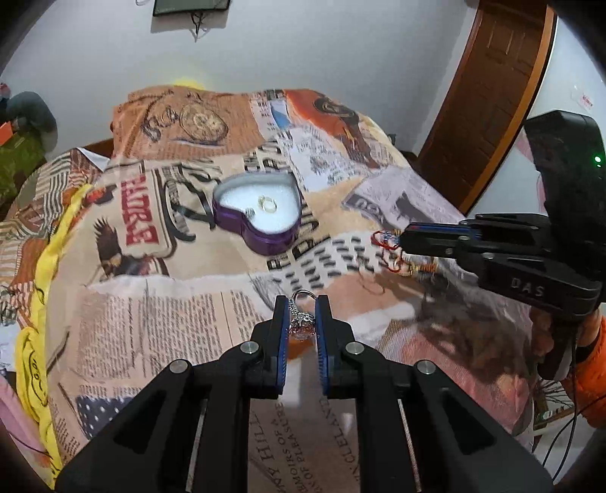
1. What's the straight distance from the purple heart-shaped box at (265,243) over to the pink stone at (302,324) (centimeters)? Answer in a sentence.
The purple heart-shaped box at (265,243) and the pink stone at (302,324) sit about 11.8 cm from each other.
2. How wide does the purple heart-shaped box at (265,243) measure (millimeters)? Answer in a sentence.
The real width of the purple heart-shaped box at (265,243) is roughly 96 mm.
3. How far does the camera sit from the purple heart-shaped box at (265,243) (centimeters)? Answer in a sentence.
The z-distance from the camera to the purple heart-shaped box at (265,243) is 22.4 cm.
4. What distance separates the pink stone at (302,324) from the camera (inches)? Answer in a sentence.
The distance from the camera to the pink stone at (302,324) is 4.7 in.
